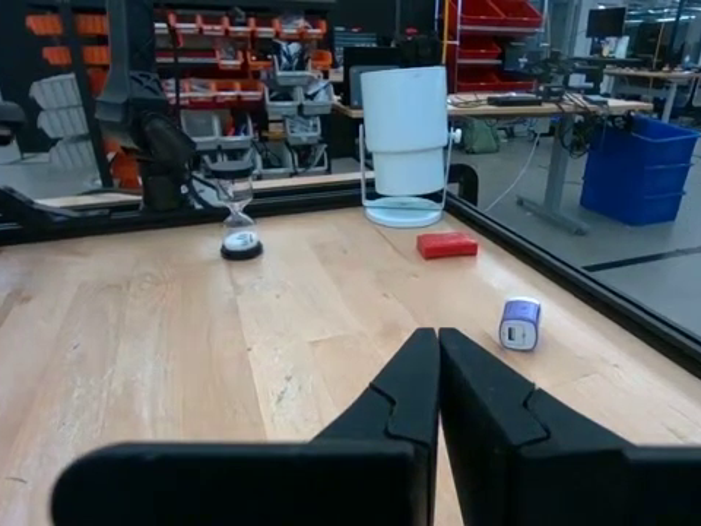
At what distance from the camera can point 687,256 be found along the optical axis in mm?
2404

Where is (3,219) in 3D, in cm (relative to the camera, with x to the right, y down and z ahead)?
(-40.6, -5.1, 58.6)

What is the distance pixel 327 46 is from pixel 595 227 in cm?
192.7

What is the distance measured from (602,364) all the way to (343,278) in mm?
250

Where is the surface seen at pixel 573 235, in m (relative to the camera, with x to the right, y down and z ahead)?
(1.326, -0.161, 2.704)

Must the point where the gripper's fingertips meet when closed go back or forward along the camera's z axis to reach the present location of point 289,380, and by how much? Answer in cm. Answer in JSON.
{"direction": "forward", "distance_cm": 23.3}

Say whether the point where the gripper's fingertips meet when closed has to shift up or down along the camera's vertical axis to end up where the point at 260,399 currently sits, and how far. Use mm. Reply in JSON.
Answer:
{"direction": "down", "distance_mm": 73}

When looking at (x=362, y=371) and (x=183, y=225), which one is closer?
(x=362, y=371)

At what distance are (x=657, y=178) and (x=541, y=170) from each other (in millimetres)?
1255

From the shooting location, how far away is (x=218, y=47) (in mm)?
2068

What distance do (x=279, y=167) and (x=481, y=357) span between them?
2.259 m

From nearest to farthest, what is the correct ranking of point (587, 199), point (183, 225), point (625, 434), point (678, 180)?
point (625, 434)
point (183, 225)
point (678, 180)
point (587, 199)

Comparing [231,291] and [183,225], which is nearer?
[231,291]

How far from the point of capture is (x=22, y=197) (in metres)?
0.579

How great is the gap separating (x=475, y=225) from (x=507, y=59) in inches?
152.96

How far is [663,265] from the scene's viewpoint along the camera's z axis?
2.325m

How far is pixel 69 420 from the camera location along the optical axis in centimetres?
31.3

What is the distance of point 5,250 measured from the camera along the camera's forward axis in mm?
568

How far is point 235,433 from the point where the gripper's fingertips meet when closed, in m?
0.227

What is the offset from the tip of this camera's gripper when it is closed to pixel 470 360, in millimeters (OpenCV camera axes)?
(2, -1, -24)

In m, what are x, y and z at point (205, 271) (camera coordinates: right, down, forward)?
(-0.151, 0.008, 0.509)

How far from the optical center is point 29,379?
1.152ft

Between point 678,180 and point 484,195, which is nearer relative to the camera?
point 678,180

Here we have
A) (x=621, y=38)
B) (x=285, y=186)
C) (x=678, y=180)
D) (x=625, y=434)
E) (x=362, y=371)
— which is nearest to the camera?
(x=625, y=434)

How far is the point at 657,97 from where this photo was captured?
4766 millimetres

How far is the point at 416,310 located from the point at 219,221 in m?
0.334

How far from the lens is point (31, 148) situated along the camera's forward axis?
147.72 inches
